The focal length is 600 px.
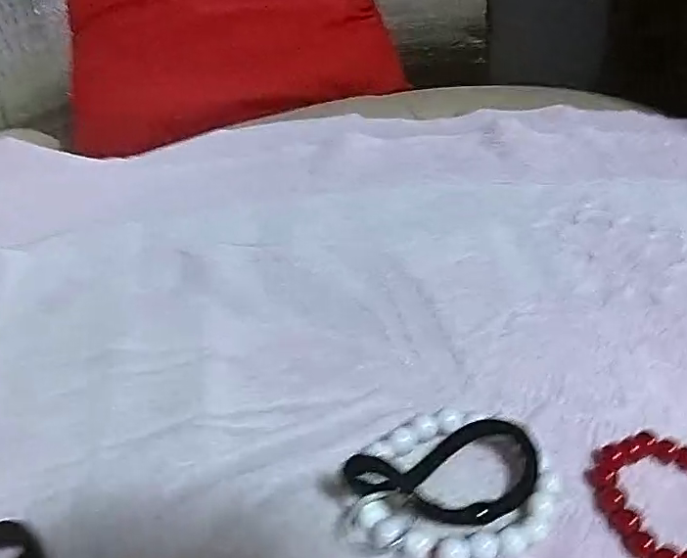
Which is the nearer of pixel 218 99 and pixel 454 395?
pixel 454 395

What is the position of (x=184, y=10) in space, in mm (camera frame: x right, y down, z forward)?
(-192, -349, 686)

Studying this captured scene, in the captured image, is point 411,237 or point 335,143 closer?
point 411,237

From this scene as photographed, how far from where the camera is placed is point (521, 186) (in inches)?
14.11

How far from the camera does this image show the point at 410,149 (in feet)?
1.39

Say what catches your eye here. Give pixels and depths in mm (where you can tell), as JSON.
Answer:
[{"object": "red cushion", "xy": [224, 13], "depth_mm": 684}, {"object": "red bead bracelet", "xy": [671, 506]}, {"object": "white bead bracelet", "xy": [451, 549]}, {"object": "pale pink cloth", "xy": [252, 289], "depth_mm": 294}]

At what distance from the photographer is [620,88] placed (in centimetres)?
96.9

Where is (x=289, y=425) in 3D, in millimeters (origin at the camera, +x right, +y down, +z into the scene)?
(-20, 52, 211)

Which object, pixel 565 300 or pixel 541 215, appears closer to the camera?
pixel 565 300

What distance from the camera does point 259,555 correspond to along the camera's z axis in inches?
6.52

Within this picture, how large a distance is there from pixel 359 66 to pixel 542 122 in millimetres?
309

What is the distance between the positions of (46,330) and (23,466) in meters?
0.10

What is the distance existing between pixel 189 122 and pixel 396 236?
42.4 cm

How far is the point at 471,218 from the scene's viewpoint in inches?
12.88

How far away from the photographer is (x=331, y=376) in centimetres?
23.1

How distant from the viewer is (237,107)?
0.67 metres

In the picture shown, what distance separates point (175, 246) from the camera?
34.9 cm

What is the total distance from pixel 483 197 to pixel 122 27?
568mm
